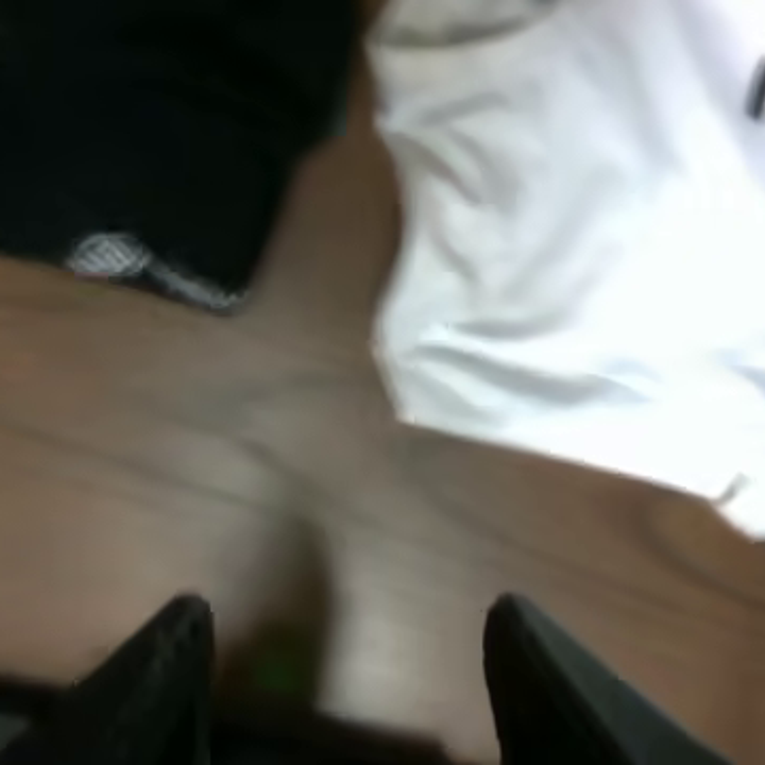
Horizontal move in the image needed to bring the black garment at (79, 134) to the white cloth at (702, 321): right.
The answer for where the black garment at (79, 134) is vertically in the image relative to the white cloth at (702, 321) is up.
